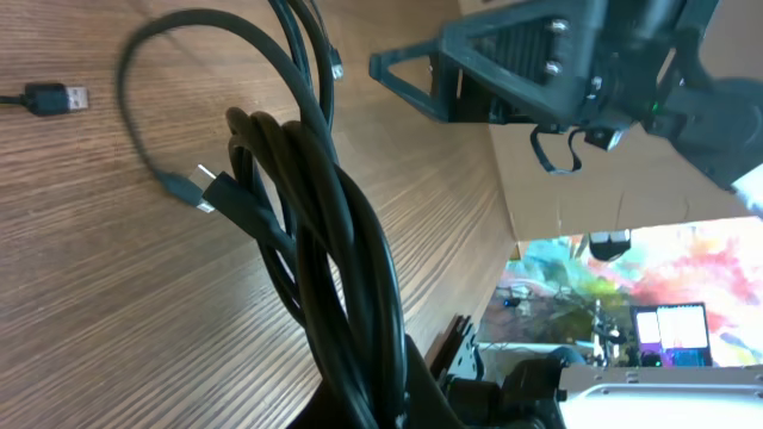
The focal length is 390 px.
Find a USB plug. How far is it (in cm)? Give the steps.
Location: (54, 98)
Edges: (44, 82), (44, 116)
Size in pixels = 116 - 82 = 34 px
True size ≈ 1.7 cm
Distance = focal length · true size / size in pixels = 390 · 1.7 / 34 = 19.5 cm
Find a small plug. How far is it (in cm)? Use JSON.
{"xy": [191, 188], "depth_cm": 26.1}
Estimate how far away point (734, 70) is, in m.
0.633
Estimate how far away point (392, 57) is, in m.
0.291
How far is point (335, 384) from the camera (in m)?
0.066
